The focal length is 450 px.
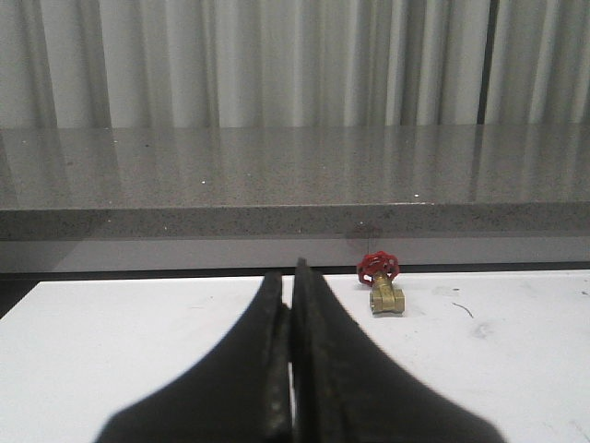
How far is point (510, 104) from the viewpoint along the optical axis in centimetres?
118.6

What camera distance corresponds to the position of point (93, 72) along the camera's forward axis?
112.2cm

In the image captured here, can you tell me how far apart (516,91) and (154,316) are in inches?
42.28

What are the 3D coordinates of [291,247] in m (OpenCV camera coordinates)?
(-0.005, 0.060, 0.581)

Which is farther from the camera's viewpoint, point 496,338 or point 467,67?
point 467,67

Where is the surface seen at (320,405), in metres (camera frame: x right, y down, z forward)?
(0.004, 0.032, 0.071)

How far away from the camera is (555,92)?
1180 millimetres

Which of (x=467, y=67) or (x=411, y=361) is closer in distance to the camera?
(x=411, y=361)

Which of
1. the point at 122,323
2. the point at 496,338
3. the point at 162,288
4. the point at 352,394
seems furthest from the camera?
the point at 162,288

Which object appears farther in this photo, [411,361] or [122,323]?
[122,323]

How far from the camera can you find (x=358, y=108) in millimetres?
1156

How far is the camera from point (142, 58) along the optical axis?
1.113m

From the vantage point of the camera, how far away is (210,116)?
1194mm

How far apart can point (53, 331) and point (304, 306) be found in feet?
1.511

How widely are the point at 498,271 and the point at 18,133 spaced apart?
1081mm

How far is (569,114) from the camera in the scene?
119.0cm

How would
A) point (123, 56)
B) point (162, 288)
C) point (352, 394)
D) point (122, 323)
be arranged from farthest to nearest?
1. point (123, 56)
2. point (162, 288)
3. point (122, 323)
4. point (352, 394)

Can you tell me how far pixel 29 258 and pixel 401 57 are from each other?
912mm

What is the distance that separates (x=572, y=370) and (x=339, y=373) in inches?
16.86

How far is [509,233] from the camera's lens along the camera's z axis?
57.4cm

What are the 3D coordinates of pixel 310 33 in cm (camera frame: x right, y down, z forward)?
(3.5, -40.6, 110.2)

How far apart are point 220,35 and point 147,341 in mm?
838

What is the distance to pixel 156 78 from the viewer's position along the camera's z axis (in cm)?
113.0
